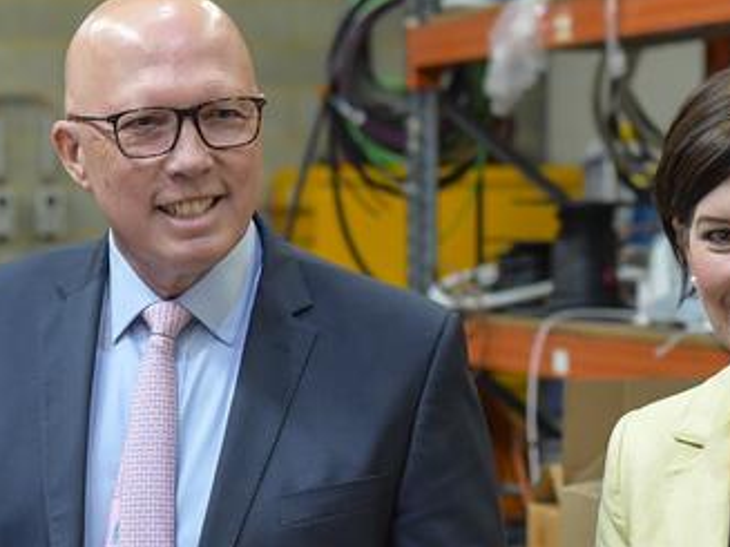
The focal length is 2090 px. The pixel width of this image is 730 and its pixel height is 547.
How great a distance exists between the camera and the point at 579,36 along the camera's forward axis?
3.72 meters

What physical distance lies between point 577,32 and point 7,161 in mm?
3115

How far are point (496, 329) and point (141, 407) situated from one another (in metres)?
2.26

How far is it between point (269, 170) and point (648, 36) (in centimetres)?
298

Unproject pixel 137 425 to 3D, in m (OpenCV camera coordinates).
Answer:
(-0.20, 0.13, 1.84)

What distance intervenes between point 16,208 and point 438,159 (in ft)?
7.25

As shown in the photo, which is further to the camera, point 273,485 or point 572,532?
point 572,532

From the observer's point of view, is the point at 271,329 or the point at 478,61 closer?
the point at 271,329

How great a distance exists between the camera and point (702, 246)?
1867 mm

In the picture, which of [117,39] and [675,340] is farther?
[675,340]

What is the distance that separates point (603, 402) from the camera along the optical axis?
3.16 metres

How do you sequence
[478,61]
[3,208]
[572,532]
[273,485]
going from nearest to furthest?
[273,485] → [572,532] → [478,61] → [3,208]

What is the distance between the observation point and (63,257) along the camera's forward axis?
2.01 metres

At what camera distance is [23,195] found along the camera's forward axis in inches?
255

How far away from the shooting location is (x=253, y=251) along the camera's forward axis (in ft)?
6.45

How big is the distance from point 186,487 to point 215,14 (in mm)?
435

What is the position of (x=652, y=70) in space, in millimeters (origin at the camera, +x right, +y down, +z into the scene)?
(773, -545, 5724)

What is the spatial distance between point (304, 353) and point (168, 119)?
0.81ft

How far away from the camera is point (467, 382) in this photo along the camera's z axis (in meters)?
1.91

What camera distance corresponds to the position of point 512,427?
463 centimetres

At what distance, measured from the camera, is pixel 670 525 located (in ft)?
6.00

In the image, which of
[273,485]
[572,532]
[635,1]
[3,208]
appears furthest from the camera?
[3,208]

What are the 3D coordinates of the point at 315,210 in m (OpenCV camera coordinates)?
(-0.12, -0.15, 5.18)
